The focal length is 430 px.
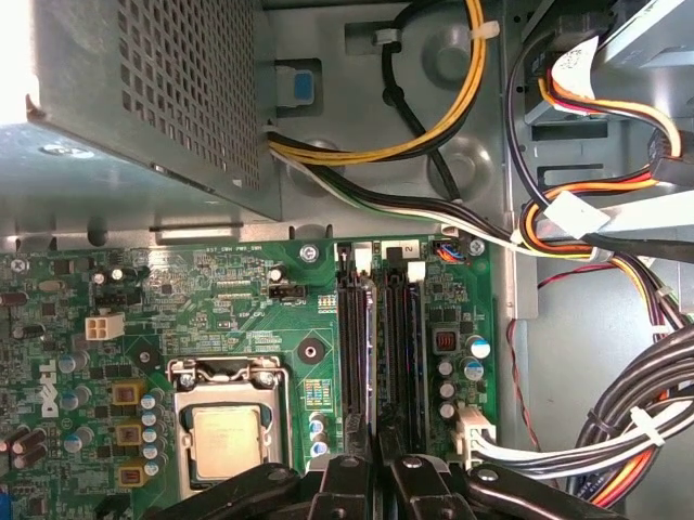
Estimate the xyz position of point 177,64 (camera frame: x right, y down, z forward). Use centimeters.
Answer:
(-3.5, -4.2, 8.9)

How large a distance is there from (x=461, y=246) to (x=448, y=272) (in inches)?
0.49

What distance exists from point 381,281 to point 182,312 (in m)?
0.090

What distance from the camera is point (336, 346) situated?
189 millimetres

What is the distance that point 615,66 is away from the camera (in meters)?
0.129

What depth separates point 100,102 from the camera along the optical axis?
2.39 inches

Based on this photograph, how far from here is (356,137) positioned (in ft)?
0.649

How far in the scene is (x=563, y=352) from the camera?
0.659 ft

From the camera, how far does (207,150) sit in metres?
0.105

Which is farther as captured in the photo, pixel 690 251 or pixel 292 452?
pixel 292 452

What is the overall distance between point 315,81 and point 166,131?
0.132m

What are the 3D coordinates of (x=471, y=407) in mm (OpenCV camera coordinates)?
(52, 59, 178)

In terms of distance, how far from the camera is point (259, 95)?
0.538 feet

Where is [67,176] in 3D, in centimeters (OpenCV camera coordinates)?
(-5.1, -1.7, 7.8)

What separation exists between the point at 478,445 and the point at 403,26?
18.3 cm

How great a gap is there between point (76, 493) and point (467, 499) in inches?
7.39

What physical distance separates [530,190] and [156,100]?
105 millimetres

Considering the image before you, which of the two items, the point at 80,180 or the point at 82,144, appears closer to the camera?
the point at 82,144

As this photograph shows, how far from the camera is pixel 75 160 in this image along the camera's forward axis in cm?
6.7

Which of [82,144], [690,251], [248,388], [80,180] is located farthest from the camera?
[248,388]

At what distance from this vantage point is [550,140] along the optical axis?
7.44 inches

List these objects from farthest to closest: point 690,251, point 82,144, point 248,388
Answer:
point 248,388 → point 690,251 → point 82,144

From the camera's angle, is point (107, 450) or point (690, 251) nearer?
point (690, 251)
